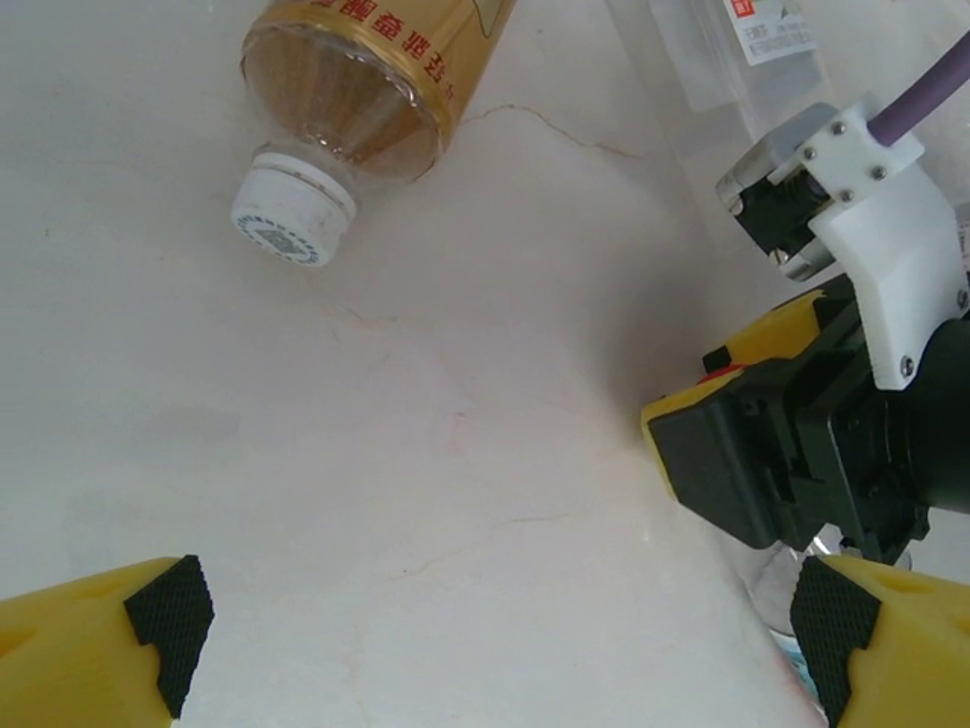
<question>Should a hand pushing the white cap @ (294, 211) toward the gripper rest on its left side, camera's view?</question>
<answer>yes</answer>
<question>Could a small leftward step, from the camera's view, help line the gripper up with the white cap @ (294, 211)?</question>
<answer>yes</answer>
